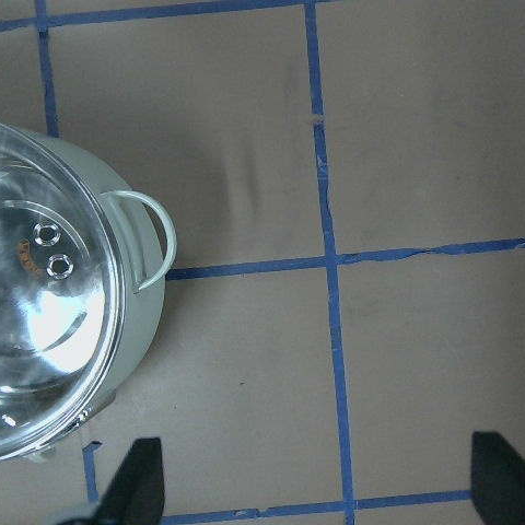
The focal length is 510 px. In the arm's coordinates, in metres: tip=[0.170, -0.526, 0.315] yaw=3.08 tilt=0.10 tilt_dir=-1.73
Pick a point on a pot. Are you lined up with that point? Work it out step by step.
Pot: at (46, 267)
Where the gripper would land: (286, 320)
Error right in the picture ≈ -0.205 m
Error up in the picture ≈ 0.055 m
Picture right, in the arm's axes = (cos(yaw), sin(yaw)) = (cos(3.08), sin(3.08)) = (-0.998, 0.062)
Picture up, in the arm's axes = (-sin(yaw), cos(yaw)) = (-0.062, -0.998)
Move = error right · picture right + error up · picture up = -0.205 · (-0.998, 0.062) + 0.055 · (-0.062, -0.998) = (0.201, -0.068) m
Target = tip + move = (0.170, -0.526) + (0.201, -0.068) = (0.371, -0.594) m
Distance to move = √(0.201² + (-0.068)²) = 0.212 m
Lined up (within 0.02 m)? 0.212 ≥ 0.02, so no
